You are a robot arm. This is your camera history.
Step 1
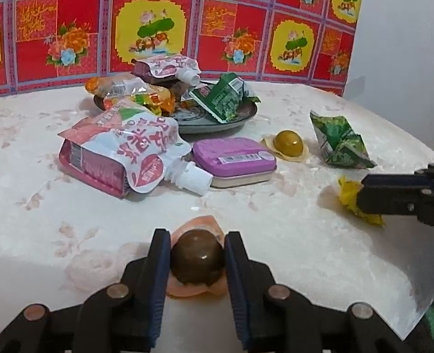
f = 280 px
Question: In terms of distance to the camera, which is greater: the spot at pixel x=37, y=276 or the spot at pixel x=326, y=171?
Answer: the spot at pixel x=326, y=171

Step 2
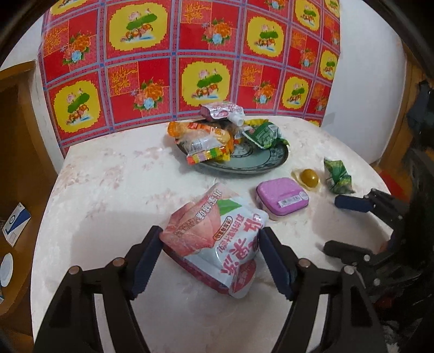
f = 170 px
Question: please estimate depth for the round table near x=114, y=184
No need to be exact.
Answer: 18 centimeters

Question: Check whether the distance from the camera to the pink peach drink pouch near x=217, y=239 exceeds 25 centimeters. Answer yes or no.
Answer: no

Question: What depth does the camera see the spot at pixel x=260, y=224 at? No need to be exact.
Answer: 12 centimeters

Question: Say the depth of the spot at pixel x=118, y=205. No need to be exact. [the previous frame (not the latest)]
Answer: 16 centimeters

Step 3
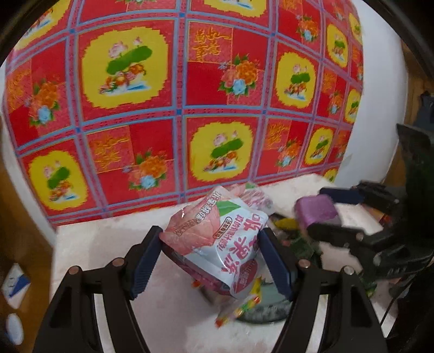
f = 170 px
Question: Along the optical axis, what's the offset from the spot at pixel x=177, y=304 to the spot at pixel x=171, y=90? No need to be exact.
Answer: 4 centimeters

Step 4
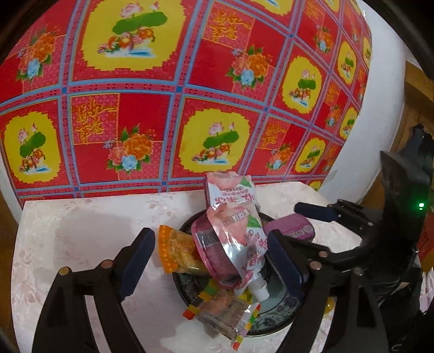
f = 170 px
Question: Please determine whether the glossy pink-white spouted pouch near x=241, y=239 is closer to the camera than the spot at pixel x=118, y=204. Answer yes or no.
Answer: yes

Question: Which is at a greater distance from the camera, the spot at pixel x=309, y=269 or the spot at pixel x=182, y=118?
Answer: the spot at pixel x=182, y=118

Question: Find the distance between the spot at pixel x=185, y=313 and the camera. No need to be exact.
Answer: 10 centimeters

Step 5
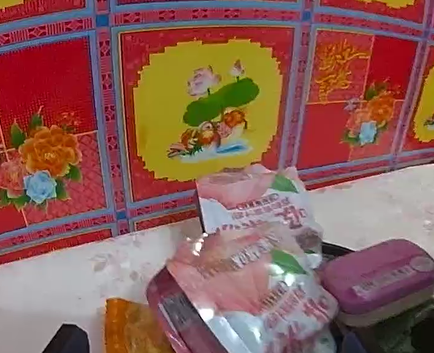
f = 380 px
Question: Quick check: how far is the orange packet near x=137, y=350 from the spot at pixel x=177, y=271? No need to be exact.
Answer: 6 centimeters

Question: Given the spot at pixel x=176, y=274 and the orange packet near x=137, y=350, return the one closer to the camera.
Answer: the spot at pixel x=176, y=274

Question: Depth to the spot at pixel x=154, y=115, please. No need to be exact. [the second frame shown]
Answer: 33 centimeters

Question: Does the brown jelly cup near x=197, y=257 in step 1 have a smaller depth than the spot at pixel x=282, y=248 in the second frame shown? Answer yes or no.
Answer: no

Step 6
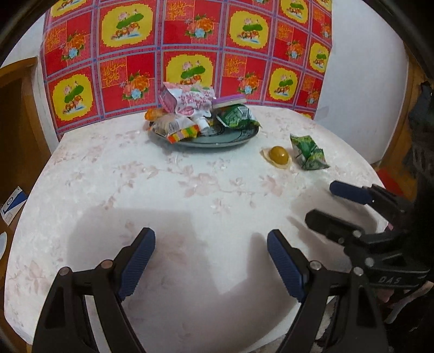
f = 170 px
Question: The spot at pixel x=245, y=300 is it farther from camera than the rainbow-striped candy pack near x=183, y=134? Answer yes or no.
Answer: no

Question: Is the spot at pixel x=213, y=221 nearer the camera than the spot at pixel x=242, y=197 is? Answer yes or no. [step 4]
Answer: yes

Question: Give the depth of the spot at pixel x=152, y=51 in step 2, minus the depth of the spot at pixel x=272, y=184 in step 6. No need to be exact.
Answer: 6 centimeters

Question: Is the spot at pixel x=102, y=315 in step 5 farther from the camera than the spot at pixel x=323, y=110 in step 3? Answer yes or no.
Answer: no

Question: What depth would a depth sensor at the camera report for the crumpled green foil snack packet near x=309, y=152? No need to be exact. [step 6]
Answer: 19 centimeters

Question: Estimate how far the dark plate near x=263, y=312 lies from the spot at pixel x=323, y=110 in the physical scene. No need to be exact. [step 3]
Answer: 42 centimeters

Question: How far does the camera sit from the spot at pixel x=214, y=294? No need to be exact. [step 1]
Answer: 11 centimeters

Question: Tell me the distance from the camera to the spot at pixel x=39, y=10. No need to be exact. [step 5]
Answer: 19 centimeters

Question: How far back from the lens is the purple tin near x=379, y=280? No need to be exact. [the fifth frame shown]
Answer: 16 centimeters

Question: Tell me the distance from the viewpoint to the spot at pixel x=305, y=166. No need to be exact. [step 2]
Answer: 24 centimeters

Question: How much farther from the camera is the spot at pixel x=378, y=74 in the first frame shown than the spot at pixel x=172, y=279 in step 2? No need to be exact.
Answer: 58 centimeters

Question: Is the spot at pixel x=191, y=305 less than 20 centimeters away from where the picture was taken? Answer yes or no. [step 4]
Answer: yes

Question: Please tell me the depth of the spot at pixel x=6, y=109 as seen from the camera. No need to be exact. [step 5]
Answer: 21 centimeters

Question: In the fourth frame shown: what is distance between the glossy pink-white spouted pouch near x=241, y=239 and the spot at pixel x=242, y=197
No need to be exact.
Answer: 9 centimeters

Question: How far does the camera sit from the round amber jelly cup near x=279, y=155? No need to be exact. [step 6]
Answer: 20 centimeters

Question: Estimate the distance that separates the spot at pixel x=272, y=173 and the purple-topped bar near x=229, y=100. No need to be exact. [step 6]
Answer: 13 centimeters

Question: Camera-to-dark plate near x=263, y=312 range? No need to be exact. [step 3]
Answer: 13 centimeters

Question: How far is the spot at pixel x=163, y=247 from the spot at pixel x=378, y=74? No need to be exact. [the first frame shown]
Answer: 85 centimeters

